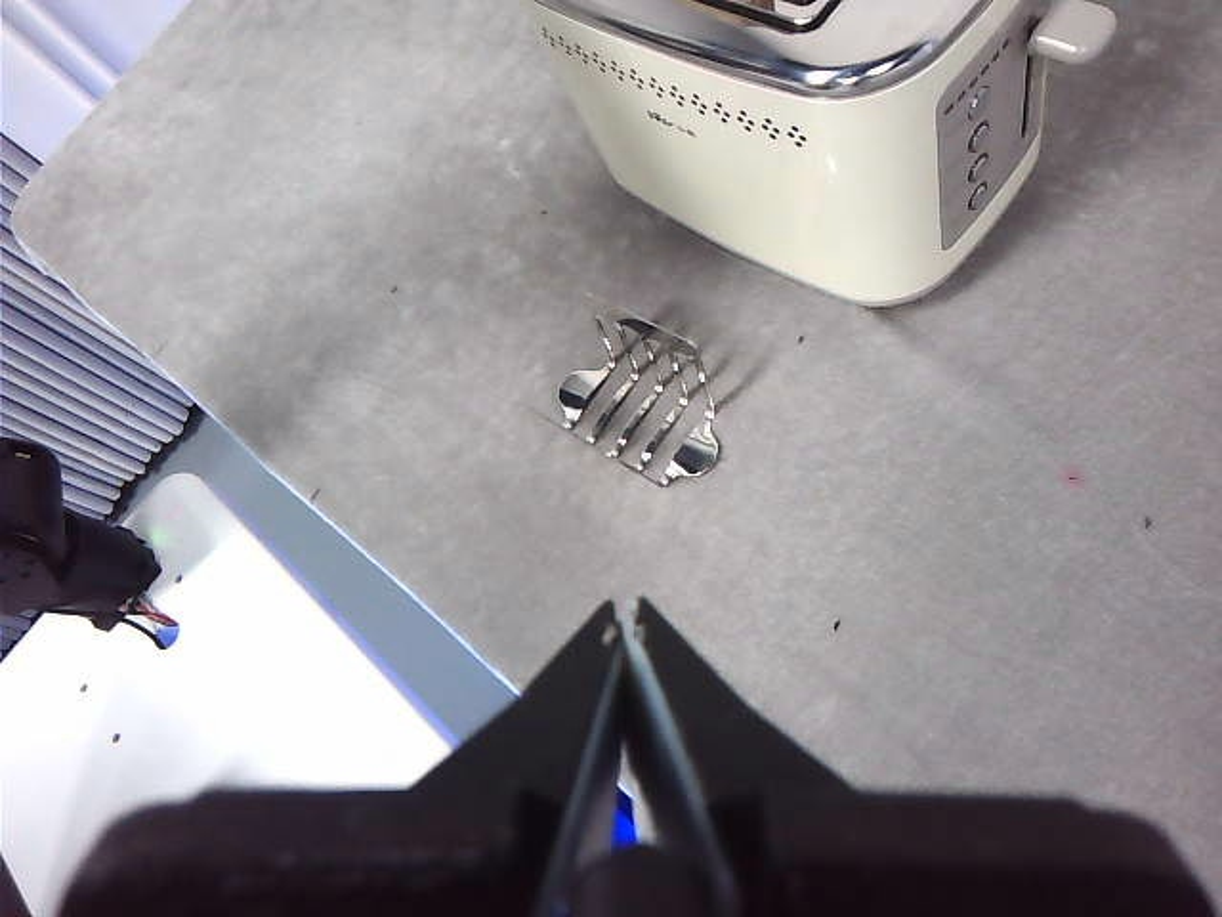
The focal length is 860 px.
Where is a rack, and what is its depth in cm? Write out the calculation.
Location: (646, 400)
Edges: (617, 461), (685, 337)
Size in the image = sqrt((685 - 617)^2 + (461 - 337)^2) = 141 px
Actual size ≈ 8.7 cm
Depth = focal length * actual size / size in the image = 860 * 8.7 / 141 = 53.1 cm
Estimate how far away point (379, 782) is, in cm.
47.5
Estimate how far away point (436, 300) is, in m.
0.598
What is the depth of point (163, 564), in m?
0.591
